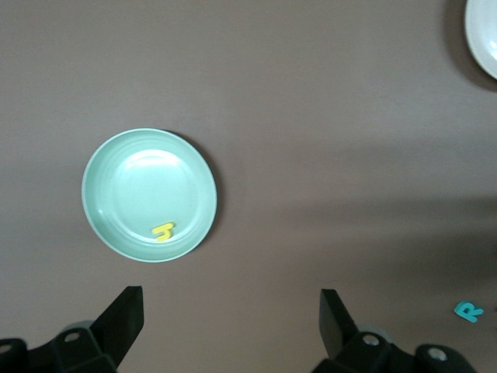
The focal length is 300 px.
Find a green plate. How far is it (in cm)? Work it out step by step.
Position in the image: (149, 194)
Opposite edges: (81, 195), (216, 195)
Apparent size = 216 − 81 = 135 px
Physical size ≈ 20.0 cm
Distance from the camera = focal length × physical size ÷ apparent size = 300 × 20.0 ÷ 135 = 44.4 cm
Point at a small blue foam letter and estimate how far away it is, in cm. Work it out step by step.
Position in the image: (464, 310)
Opposite edges: (457, 305), (476, 315)
Apparent size = √((476 − 457)² + (315 − 305)²) = 21 px
Physical size ≈ 3.2 cm
Distance from the camera = focal length × physical size ÷ apparent size = 300 × 3.2 ÷ 21 = 45.7 cm
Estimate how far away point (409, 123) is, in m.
0.431
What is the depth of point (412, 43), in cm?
41.3
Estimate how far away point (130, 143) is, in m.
0.441
